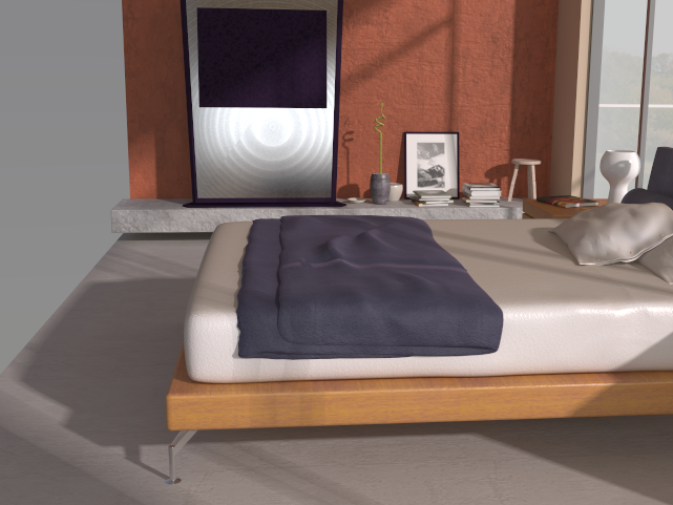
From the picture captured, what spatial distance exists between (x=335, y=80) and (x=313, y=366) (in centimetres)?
436

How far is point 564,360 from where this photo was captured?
3.19m

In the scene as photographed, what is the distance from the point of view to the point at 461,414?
10.3ft

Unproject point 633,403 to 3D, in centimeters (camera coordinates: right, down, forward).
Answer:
(103, 52, 318)

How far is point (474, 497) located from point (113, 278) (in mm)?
3629

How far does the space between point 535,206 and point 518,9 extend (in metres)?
2.76

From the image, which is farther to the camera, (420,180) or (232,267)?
(420,180)

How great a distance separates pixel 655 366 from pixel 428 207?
413 centimetres

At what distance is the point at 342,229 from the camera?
440cm

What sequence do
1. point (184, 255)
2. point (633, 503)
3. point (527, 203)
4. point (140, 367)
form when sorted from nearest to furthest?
point (633, 503)
point (140, 367)
point (527, 203)
point (184, 255)

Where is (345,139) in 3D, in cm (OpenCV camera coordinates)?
(8, -93, 766)

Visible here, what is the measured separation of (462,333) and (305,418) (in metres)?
0.60

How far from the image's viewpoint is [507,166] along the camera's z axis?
7791 millimetres

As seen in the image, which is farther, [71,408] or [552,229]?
[552,229]

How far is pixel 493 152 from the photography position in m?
7.76

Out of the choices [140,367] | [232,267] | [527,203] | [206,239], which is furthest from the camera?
[206,239]

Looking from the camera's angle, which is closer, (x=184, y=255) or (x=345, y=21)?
(x=184, y=255)

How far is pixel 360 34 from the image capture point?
7.50 meters

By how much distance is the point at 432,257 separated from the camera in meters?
3.81

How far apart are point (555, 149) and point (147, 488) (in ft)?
17.9

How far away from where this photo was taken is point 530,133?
25.4ft

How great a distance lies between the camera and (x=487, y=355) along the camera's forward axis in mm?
3169

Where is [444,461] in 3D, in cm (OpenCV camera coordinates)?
(38, 74, 326)
